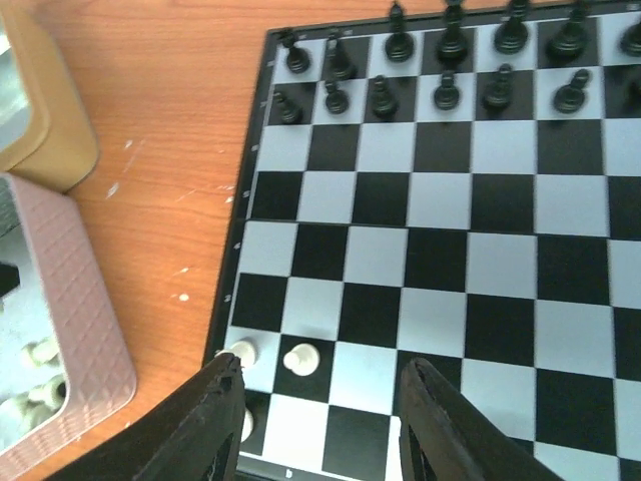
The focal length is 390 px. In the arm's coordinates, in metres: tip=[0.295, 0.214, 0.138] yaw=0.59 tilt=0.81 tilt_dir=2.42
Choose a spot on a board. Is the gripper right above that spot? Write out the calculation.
Board: pixel (464, 237)
Going straight down, the gripper lands at: (385, 364)
Offset right in the image: about 0.044 m
Offset up in the image: about 0.062 m
Image right, in the arm's axes = (cos(yaw), sin(yaw)) = (cos(0.59), sin(0.59)) = (0.831, 0.556)
Image up, in the arm's axes = (-sin(yaw), cos(yaw)) = (-0.556, 0.831)
Move = offset right * image right + offset up * image up = 0.044 * (0.831, 0.556) + 0.062 * (-0.556, 0.831) = (0.002, 0.076) m
New position = tip + move = (0.295, 0.214) + (0.002, 0.076) = (0.297, 0.290) m
Distance to move = sqrt(0.002^2 + 0.076^2) = 0.076 m
Lined up (within 0.02 m)? 0.076 >= 0.02, so no
